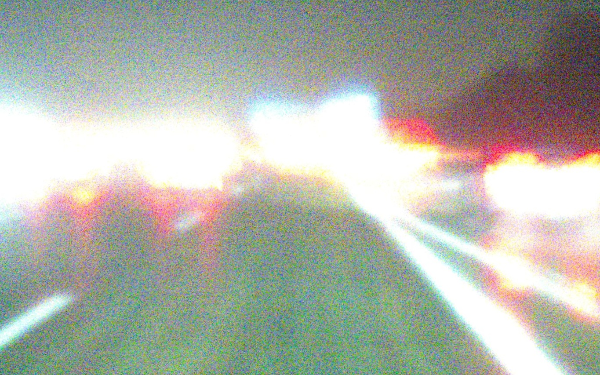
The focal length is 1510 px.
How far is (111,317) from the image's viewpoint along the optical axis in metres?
12.4

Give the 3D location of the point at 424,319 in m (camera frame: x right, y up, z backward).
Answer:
(1.04, -1.10, -12.61)

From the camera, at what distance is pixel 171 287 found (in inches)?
588

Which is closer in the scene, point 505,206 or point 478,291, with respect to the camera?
point 478,291

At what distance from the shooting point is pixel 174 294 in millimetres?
13943

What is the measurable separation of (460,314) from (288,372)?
3.69 metres

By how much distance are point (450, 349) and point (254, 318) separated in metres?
2.07

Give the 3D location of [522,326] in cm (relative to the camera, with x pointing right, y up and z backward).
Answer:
(175, -109, -1187)

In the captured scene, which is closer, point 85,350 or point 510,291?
point 85,350

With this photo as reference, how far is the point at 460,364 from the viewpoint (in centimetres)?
1003

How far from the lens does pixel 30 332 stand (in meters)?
12.2

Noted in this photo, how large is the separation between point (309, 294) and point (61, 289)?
2.36 m

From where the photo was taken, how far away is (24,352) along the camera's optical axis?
10.5m

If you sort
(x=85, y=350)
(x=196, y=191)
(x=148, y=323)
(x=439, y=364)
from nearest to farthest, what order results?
(x=439, y=364)
(x=85, y=350)
(x=148, y=323)
(x=196, y=191)

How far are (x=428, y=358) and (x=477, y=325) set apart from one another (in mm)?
2173

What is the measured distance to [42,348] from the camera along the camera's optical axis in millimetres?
10688

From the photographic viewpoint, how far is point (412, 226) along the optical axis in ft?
83.2

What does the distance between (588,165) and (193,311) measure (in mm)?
12601

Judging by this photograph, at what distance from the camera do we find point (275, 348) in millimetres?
10614

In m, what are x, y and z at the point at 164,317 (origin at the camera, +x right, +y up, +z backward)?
(-1.11, -1.06, -12.43)

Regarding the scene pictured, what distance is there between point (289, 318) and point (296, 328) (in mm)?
873

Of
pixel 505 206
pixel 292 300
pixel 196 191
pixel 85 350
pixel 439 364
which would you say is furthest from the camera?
pixel 196 191

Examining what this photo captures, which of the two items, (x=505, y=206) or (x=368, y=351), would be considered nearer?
(x=368, y=351)
